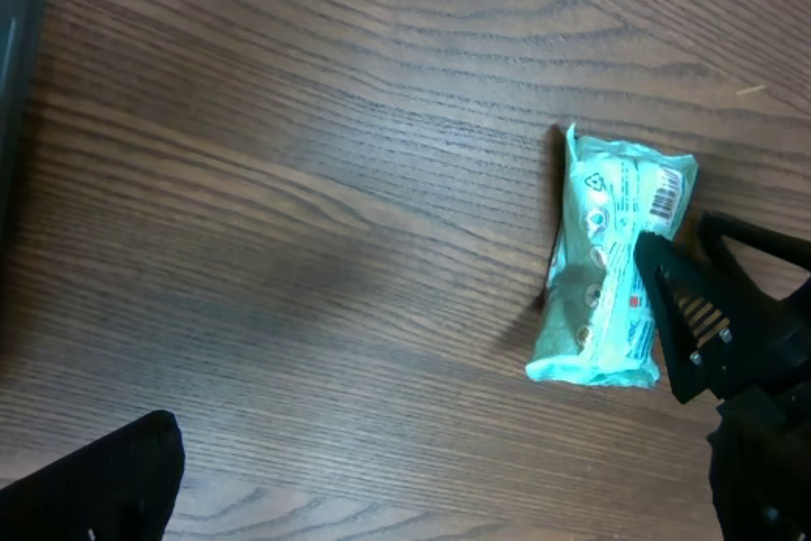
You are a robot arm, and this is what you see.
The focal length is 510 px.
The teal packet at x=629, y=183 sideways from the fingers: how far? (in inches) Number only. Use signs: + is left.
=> -3.6
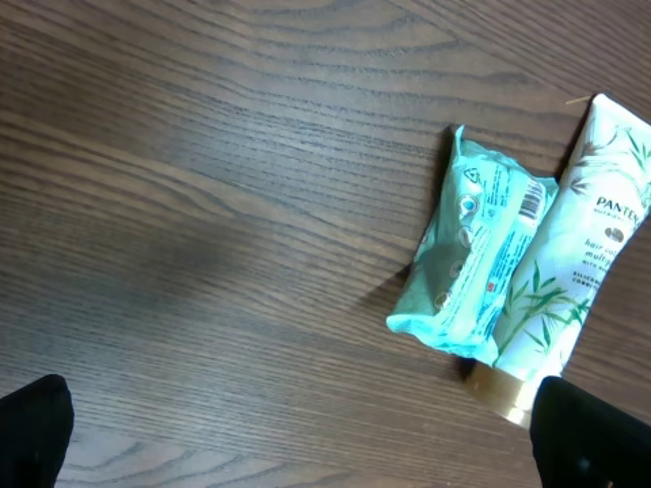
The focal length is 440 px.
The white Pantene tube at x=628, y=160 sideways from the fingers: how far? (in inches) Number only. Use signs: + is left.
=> -8.3
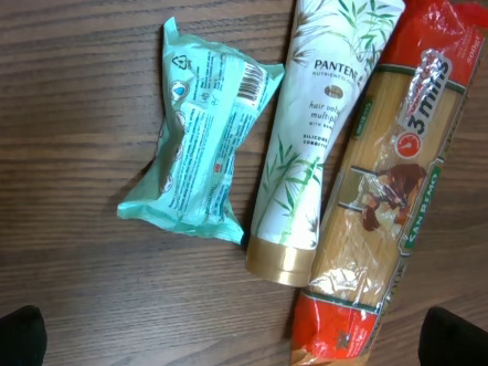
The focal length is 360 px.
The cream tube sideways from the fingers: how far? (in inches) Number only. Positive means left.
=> -3.0
